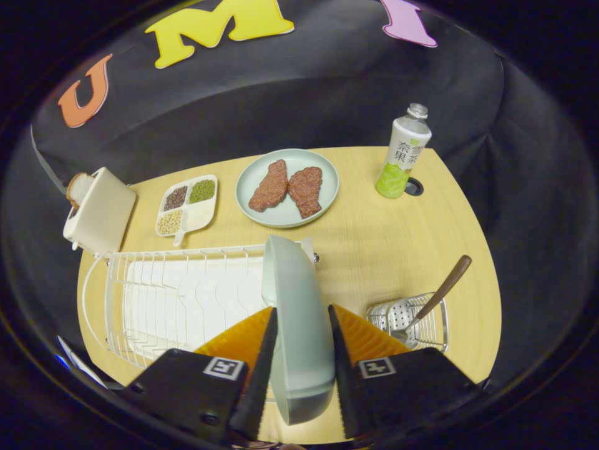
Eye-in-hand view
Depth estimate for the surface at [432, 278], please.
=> It's roughly 28.2 cm from the lens.
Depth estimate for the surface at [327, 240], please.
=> It's roughly 34.8 cm from the lens.
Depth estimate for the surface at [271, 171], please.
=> It's roughly 42.2 cm from the lens.
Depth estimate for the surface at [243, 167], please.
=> It's roughly 48.2 cm from the lens.
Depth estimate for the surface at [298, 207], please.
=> It's roughly 36.6 cm from the lens.
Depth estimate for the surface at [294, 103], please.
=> It's roughly 43.2 cm from the lens.
